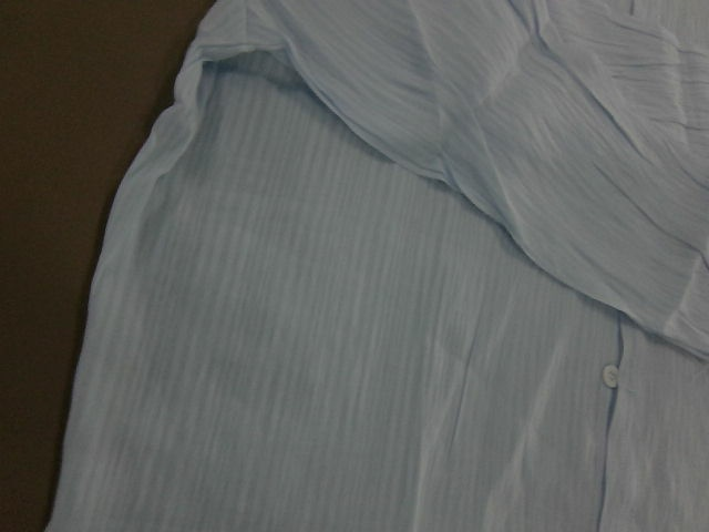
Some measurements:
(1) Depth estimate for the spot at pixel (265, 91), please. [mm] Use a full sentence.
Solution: In camera coordinates, the spot at pixel (265, 91) has a depth of 242 millimeters.
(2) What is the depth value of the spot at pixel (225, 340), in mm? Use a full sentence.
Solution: The distance between the lens and the spot at pixel (225, 340) is 220 millimeters.
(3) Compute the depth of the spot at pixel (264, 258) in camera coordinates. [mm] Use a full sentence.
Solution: The spot at pixel (264, 258) lies at roughly 231 millimeters from the camera.
